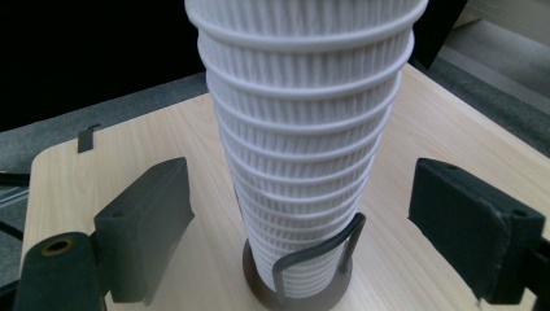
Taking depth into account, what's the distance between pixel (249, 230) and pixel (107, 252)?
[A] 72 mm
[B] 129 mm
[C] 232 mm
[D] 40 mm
[B]
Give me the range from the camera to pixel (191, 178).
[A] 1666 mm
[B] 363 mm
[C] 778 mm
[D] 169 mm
[B]
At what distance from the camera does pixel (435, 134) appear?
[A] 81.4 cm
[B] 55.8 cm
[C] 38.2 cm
[C]
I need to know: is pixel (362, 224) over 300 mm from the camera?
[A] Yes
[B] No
[B]
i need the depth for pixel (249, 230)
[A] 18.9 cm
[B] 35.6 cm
[A]
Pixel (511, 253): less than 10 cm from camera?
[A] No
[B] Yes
[B]
